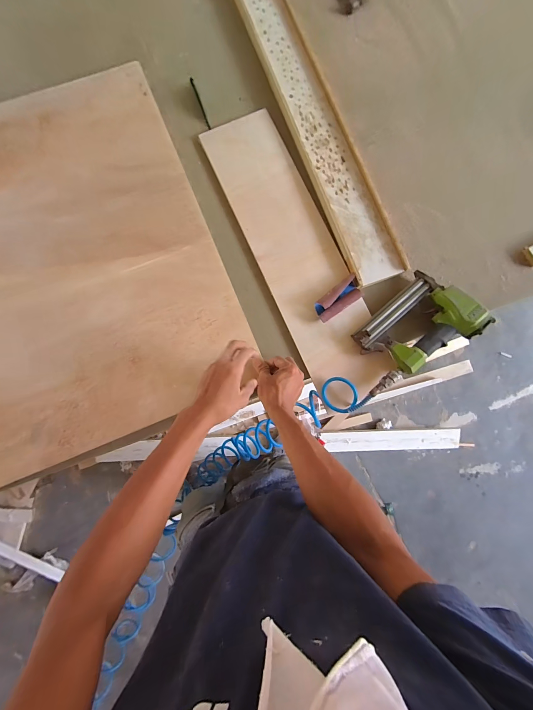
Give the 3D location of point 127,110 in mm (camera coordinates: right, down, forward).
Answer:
(-313, -552, 660)

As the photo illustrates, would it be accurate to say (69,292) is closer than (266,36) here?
Yes

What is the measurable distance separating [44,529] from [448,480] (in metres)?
1.793

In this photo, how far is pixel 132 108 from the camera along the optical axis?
2.164ft

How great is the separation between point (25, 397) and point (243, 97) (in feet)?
2.655

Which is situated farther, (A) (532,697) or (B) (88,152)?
(B) (88,152)

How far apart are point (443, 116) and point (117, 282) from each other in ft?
2.753

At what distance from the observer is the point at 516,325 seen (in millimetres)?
1371

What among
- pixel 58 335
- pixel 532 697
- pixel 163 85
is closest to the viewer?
pixel 532 697

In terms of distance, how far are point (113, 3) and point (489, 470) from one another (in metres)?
2.005

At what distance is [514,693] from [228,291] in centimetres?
60.4

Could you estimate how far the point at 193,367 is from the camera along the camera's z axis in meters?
0.587

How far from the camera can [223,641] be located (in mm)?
245

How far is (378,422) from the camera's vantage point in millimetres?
1315

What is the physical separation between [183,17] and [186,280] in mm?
670

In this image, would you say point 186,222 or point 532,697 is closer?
point 532,697

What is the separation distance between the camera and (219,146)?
659 mm

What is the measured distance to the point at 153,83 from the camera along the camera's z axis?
678 millimetres

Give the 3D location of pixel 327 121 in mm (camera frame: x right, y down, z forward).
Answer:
(137, -527, 661)

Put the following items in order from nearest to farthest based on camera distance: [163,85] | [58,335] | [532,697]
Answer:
[532,697], [58,335], [163,85]

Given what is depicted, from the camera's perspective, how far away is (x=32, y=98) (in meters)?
0.641

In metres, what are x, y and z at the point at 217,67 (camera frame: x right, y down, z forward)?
(-0.116, -0.679, 0.691)

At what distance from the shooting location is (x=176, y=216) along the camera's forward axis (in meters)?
0.637
